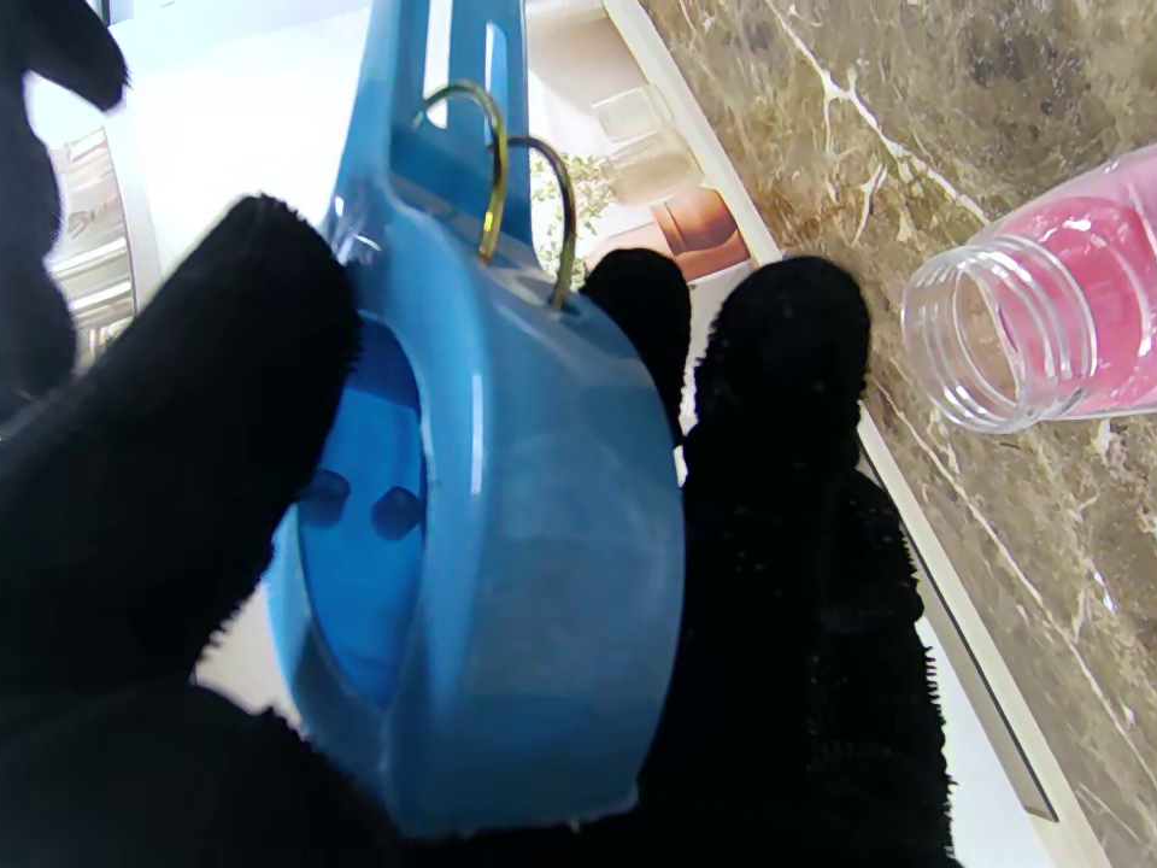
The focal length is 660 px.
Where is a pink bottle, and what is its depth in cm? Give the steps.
Location: (1085, 317)
Opposite edges: (1077, 178), (1109, 415)
Apparent size = sqrt((1109 - 1077)^2 + (415 - 178)^2) = 239 px
Real size ≈ 5.6 cm
Distance from the camera = focal length * real size / apparent size = 660 * 5.6 / 239 = 15.5 cm
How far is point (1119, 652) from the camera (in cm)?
32.3
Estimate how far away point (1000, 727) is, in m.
0.465
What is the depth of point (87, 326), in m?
0.733
